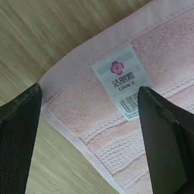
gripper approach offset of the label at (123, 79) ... 15 mm
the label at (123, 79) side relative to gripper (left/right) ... Right
